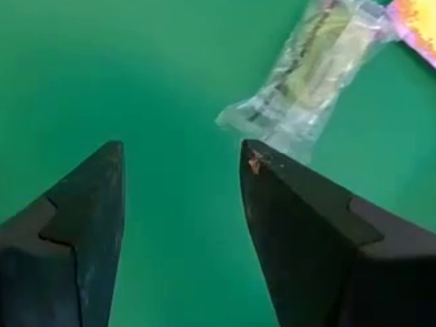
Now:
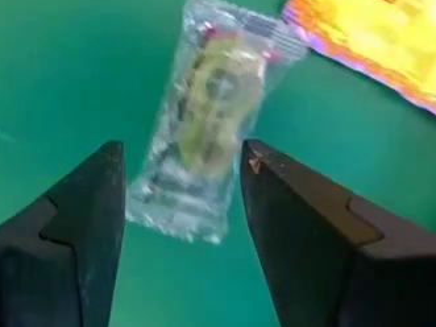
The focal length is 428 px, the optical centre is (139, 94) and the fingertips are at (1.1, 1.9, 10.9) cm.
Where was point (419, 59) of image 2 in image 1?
out of view
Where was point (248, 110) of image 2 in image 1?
[350, 65]
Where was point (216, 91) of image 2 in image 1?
[331, 44]
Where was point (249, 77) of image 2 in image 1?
[358, 40]
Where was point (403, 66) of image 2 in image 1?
out of view
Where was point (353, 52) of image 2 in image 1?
[435, 49]
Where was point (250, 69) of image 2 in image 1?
[360, 34]
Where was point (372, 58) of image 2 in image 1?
out of view
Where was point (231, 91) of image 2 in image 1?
[342, 47]
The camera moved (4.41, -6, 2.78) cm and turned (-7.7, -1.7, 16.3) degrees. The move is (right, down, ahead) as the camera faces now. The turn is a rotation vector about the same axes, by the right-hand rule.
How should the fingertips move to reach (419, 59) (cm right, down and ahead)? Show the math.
Same point in image 1: out of view, so can't triangulate
Depth by eye ≈ 12.8 cm
Right of the camera = (x − centre x) × depth / focal length = (419 − 139) × 12.8 / 428 = 8.4 cm
Down from the camera = (y − centre y) × depth / focal length = (59 − 94) × 12.8 / 428 = -1.0 cm
Offset = (right, down, depth) − fingertips = (8.4, -1.0, 12.8) − (1.1, 1.9, 10.9) = (7.3, -2.9, 1.9) cm
Would closing now pinch that exact spot? no
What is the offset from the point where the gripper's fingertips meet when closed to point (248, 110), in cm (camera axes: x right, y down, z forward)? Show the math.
Same point in image 1: (350, 65)
Lens distortion: small
Corrected for the turn = (350, 65) rotated by (7.7, 1.7, -16.3) degrees = (346, -57)
Parallax in y = -57 − 110 = -167 px
Pixels from centre = -57 − 94 = -151 px
Depth = (focal length × move down − pixels from centre × move ahead) / parallax = (428 × (-6) − (-151) × 2.78) / (-167) = (-2568 − (-419.78)) / (-167) = -2148.22 / (-167) = 12.9 cm
Right of the camera = (x − centre x) × depth / focal length = (248 − 139) × 12.9 / 428 = 3.3 cm
Down from the camera = (y − centre y) × depth / focal length = (110 − 94) × 12.9 / 428 = 0.5 cm
Offset = (right, down, depth) − fingertips = (3.3, 0.5, 12.9) − (1.1, 1.9, 10.9) = (2.2, -1.4, 2.0) cm
Would closing now pinch that exact spot? no
